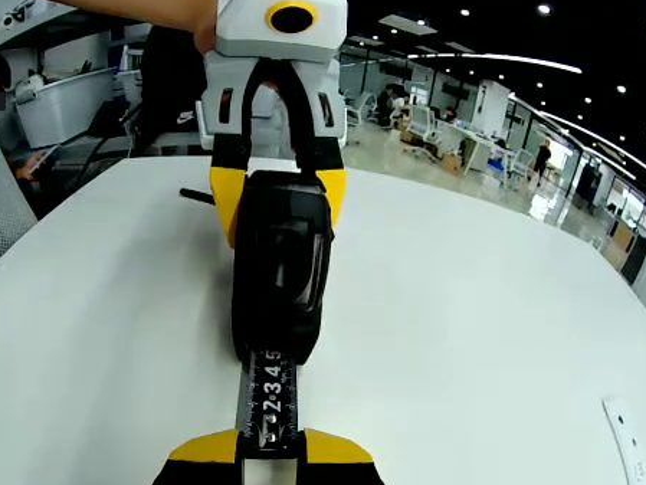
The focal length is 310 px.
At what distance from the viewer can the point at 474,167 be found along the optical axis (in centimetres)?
427.6

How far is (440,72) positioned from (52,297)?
20.953 feet

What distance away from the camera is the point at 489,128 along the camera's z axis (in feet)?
15.891

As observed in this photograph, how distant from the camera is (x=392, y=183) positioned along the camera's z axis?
1.630 feet

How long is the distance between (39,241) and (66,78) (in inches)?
41.19

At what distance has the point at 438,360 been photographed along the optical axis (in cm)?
17.9

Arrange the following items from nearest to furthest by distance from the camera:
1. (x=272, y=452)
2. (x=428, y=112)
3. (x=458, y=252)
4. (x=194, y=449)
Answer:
(x=194, y=449)
(x=272, y=452)
(x=458, y=252)
(x=428, y=112)

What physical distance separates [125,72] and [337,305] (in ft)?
4.259

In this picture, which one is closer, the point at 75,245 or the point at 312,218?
the point at 312,218

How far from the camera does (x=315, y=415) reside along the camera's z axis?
0.435 feet

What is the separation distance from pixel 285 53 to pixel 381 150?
4.099m

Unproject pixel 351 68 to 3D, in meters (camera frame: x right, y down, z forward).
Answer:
(0.668, -3.328, 5.137)

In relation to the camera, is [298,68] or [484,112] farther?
[484,112]

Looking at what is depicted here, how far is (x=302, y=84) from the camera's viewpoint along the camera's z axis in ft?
0.589

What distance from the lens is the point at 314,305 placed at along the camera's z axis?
145 mm

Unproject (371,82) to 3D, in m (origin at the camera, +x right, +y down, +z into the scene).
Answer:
(1.034, -3.067, 5.244)

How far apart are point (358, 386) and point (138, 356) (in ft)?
0.407

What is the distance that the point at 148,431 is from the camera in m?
0.102

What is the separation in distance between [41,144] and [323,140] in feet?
4.279

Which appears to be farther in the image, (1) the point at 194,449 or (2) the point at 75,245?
(2) the point at 75,245

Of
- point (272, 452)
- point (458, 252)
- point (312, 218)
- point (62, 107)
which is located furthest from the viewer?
point (62, 107)

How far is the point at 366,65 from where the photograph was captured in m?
5.096

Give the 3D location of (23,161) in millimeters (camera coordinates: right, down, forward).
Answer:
(-1152, -387, 740)
